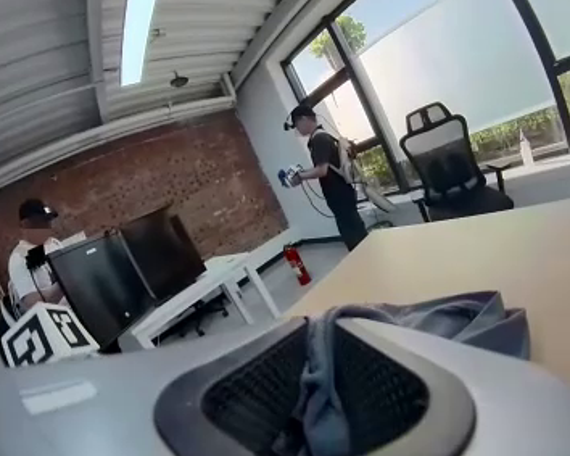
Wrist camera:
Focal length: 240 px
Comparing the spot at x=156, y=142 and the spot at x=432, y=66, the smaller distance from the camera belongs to the spot at x=432, y=66.
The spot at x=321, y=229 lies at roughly 338 centimeters from the camera.
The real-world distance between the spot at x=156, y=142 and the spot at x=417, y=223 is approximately 330 centimeters.
